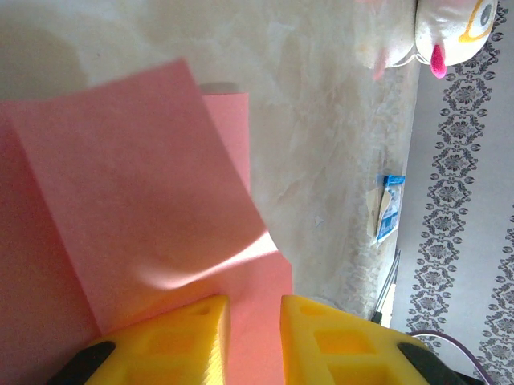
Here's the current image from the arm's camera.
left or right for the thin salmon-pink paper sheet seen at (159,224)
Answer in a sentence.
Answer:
Relative to the gripper, the thin salmon-pink paper sheet seen at (159,224) is on the left.
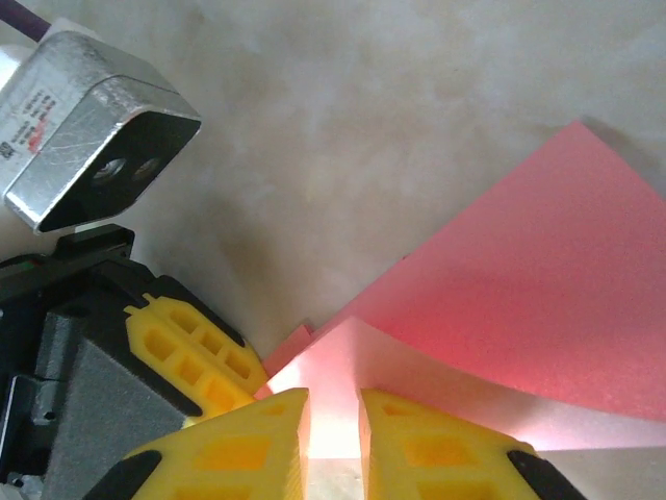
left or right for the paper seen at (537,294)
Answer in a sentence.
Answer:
Relative to the gripper, the paper seen at (537,294) is on the right.
